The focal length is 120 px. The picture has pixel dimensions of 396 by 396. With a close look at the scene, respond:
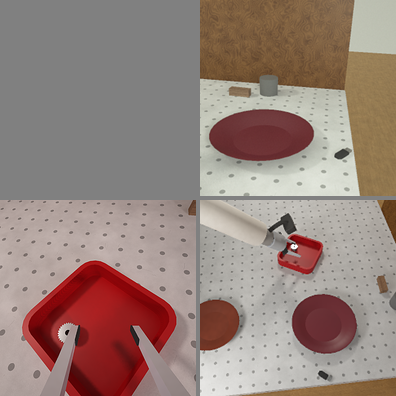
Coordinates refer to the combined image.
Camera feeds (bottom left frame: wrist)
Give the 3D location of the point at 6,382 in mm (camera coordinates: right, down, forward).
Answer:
(-114, 105, 153)

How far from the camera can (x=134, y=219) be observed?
268mm

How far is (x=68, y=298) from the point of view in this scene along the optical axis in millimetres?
194

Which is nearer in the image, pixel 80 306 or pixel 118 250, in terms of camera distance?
pixel 80 306

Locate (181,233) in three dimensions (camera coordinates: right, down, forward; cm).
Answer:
(16.1, -12.4, 23.7)

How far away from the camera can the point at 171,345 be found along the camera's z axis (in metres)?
0.155

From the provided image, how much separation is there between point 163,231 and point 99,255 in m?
0.140

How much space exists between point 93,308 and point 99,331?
0.035m

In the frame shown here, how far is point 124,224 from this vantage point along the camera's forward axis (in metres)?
0.264

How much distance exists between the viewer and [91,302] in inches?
7.37

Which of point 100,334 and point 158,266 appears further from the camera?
point 158,266

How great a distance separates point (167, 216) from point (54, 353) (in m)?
0.338

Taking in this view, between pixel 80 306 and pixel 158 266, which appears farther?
pixel 158 266

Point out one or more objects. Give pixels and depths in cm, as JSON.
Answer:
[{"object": "tray", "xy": [101, 329], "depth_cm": 16.8}, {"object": "gear", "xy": [64, 331], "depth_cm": 15.5}]

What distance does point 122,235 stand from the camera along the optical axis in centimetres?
24.9

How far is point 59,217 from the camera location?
0.968 feet

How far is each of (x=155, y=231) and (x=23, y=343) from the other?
0.997 ft

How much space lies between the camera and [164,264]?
20.9 centimetres
